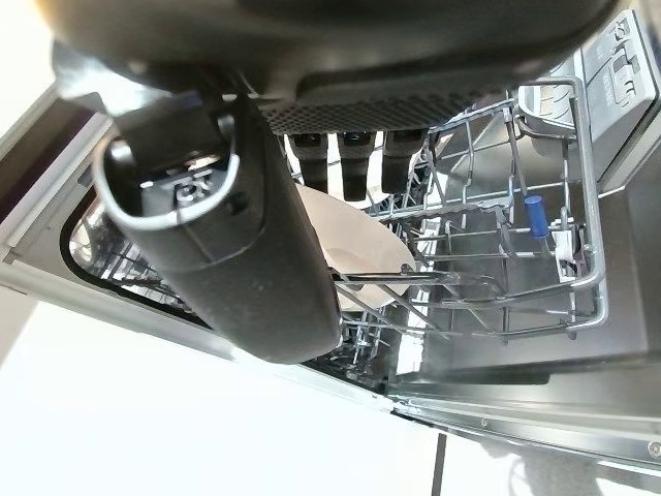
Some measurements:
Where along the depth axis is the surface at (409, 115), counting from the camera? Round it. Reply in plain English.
Roughly 7 centimetres from the viewpoint.
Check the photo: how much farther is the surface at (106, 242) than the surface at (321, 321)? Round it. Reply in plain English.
17 centimetres farther.
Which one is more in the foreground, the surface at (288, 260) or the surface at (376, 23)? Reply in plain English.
The surface at (376, 23) is closer to the camera.
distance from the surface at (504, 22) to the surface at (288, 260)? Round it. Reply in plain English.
The distance is about 5 centimetres.
